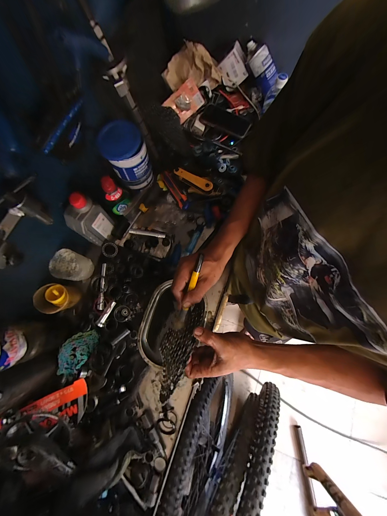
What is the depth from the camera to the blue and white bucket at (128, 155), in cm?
49.9
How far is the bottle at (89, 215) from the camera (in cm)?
47.6
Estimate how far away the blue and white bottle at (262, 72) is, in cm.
56.8
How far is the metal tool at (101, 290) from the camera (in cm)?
51.7
